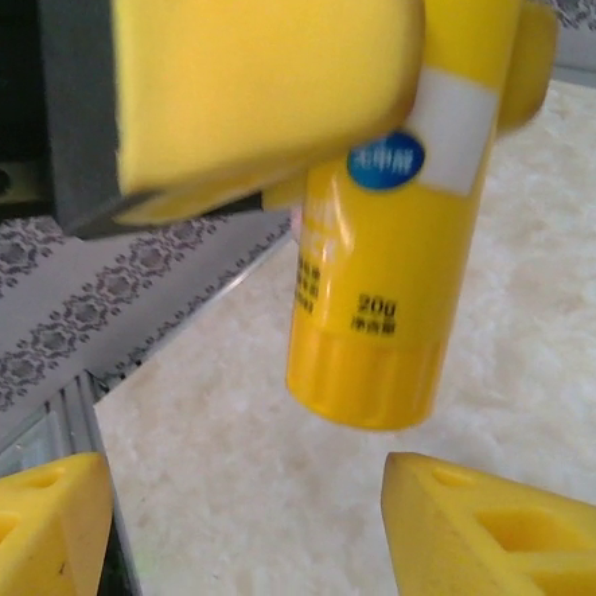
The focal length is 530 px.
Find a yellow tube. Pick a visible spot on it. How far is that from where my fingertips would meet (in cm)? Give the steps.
Where the fingertips would meet: pixel (247, 478), depth ≈ 9.3 cm
Yellow tube: pixel (388, 209), depth ≈ 6.8 cm
Forward = object depth - fingertip depth = 6.8 - 9.3 = -2.5 cm
Right of the fingertips ≈ 1.8 cm
Down from the fingertips ≈ -4.4 cm
Distance = √(forward² + right² + down²) = √((-2.5)² + 1.8² + (-4.4)²) = 5.4 cm
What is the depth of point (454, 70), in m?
0.061
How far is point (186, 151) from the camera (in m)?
0.064
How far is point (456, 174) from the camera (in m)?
0.066
